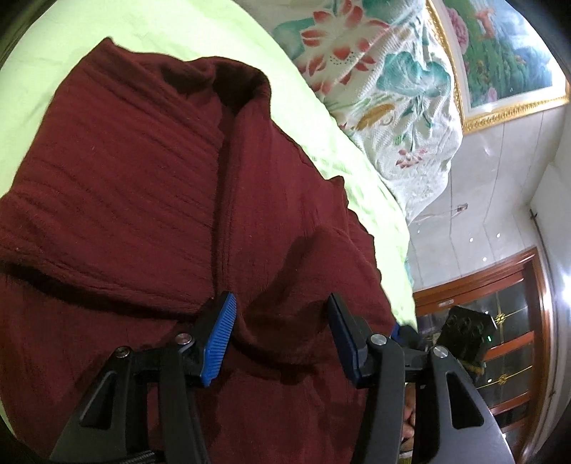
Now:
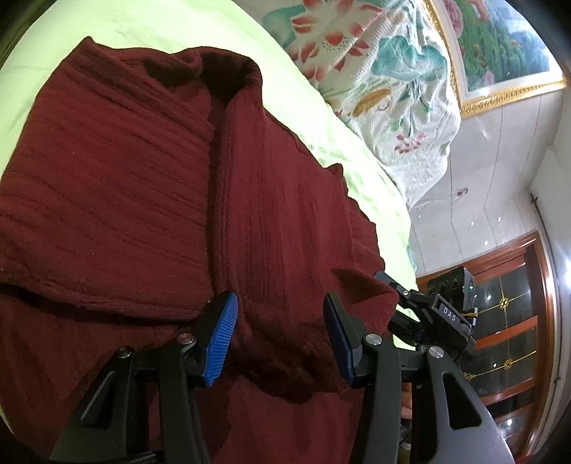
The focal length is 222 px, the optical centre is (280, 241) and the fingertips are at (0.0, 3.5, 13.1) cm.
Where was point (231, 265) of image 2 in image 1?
[233, 266]
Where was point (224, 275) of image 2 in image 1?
[226, 275]
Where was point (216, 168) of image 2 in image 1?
[224, 174]
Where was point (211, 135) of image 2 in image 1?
[221, 142]
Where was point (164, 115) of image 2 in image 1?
[177, 120]
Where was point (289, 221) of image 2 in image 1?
[291, 228]
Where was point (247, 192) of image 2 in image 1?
[252, 198]
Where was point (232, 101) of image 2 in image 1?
[242, 111]
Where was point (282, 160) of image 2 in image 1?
[286, 171]
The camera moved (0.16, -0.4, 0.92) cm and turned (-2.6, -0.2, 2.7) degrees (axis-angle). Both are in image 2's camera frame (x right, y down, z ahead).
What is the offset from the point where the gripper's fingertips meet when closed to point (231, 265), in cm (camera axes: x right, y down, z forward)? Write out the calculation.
In image 1: (233, 266)
Lens distortion: small
Without the rotation = (233, 266) rotated by (2.6, 0.2, -2.7) degrees = (235, 258)
Disparity in y = 258 - 265 = -7 px, too small to triangulate
Estimated depth ≈ 12.6 cm
Right of the camera = (x - centre x) × depth / focal length = (231 - 280) × 12.6 / 222 = -2.8 cm
Down from the camera = (y - centre y) × depth / focal length = (265 - 241) × 12.6 / 222 = 1.4 cm
Offset = (right, down, depth) - fingertips = (-2.8, 1.4, 12.6) - (0.0, 3.5, 13.1) = (-2.8, -2.1, -0.5) cm
Would the fingertips close on that exact spot? no
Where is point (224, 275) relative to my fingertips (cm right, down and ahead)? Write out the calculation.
In image 1: (226, 275)
Lens distortion: small
Without the rotation = (226, 275) rotated by (2.6, 0.2, -2.7) degrees = (229, 267)
Disparity in y = 267 - 275 = -8 px, too small to triangulate
Estimated depth ≈ 12.4 cm
Right of the camera = (x - centre x) × depth / focal length = (224 - 280) × 12.4 / 222 = -3.1 cm
Down from the camera = (y - centre y) × depth / focal length = (275 - 241) × 12.4 / 222 = 1.9 cm
Offset = (right, down, depth) - fingertips = (-3.1, 1.9, 12.4) - (0.0, 3.5, 13.1) = (-3.1, -1.6, -0.7) cm
Would the fingertips close on that exact spot? maybe
